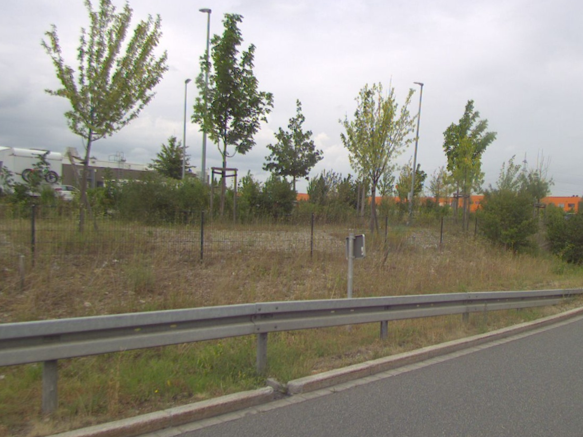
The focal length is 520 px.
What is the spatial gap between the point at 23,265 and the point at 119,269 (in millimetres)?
1487

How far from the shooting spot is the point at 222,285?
9899 mm

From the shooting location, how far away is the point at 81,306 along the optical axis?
26.5 ft

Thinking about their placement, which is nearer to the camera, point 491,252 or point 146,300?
point 146,300

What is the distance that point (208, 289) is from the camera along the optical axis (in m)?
9.88

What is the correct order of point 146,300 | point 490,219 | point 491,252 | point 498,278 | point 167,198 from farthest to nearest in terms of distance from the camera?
point 490,219 → point 491,252 → point 167,198 → point 498,278 → point 146,300

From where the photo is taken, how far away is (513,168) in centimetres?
5082

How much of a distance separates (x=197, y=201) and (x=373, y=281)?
8095 millimetres

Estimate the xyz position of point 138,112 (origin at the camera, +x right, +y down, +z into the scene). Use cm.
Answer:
(-316, -213, 1148)

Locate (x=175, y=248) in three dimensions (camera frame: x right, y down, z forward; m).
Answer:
(-2.50, 0.64, 11.78)

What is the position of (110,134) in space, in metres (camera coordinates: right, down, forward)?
(-3.74, -1.69, 11.55)

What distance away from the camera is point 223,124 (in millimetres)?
17123

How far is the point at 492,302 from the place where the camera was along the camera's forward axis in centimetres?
839

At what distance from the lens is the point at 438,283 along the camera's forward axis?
12.2m

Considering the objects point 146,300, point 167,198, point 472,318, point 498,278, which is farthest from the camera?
point 167,198

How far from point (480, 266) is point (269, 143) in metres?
16.0

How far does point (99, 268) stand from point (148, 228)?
3273 mm

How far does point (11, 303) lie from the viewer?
313 inches

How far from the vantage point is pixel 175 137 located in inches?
1497

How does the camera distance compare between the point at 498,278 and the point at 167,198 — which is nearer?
the point at 498,278

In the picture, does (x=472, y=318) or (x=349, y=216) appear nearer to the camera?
(x=472, y=318)

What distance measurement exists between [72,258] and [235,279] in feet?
9.80

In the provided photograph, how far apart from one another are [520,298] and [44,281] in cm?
797
